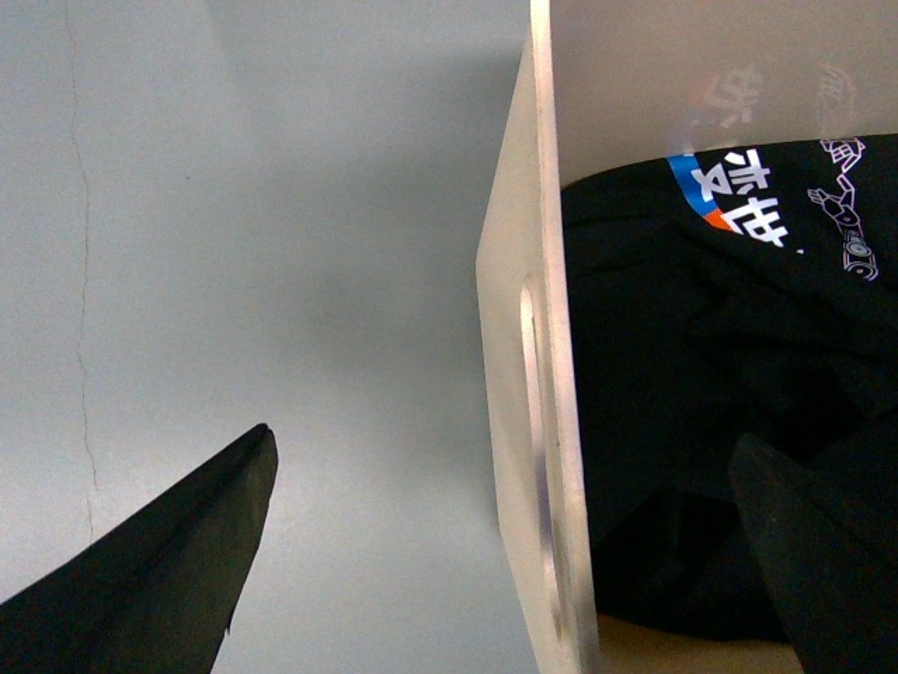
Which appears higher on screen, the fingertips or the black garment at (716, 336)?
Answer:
the black garment at (716, 336)
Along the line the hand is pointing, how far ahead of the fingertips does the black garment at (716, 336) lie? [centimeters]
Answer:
16.2 cm
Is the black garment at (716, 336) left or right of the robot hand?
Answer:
right
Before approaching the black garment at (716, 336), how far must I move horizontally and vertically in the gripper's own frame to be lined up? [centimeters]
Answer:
12.2 cm to the right / 6.7 cm down
